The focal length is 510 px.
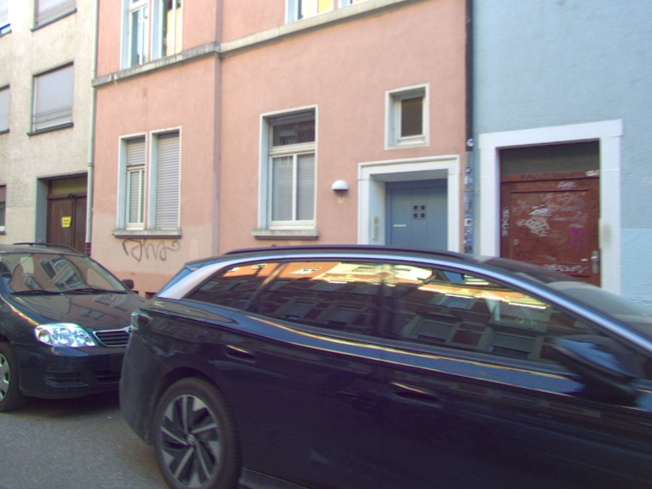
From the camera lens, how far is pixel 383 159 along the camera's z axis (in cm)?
730

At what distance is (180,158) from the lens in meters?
9.44

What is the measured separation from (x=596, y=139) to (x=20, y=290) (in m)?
6.77

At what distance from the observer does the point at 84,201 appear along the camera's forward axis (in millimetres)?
12164

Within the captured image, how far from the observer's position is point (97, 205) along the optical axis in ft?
35.9

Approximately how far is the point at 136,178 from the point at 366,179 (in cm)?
570

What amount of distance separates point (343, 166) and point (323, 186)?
1.45 feet

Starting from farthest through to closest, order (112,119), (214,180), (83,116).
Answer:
(83,116)
(112,119)
(214,180)

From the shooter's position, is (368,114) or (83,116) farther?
(83,116)

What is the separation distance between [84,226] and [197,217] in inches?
178

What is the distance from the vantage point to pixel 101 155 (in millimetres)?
10900

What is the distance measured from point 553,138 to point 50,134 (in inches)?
455

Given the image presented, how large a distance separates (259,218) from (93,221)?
462 centimetres

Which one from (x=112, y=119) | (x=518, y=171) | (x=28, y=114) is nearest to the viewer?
(x=518, y=171)

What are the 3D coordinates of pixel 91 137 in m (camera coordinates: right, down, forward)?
(-5.31, -2.35, 11.26)

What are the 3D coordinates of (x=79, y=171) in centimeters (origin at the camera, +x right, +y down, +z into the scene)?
(-578, -165, 1168)

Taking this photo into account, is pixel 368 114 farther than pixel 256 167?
No

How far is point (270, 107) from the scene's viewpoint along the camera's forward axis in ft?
27.8

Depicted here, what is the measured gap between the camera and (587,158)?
6075mm

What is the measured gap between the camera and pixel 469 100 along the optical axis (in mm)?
6530

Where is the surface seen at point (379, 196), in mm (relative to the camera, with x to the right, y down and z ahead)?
(786, -692, 7579)

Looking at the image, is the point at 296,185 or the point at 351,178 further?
the point at 296,185

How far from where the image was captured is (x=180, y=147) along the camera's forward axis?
9430 millimetres
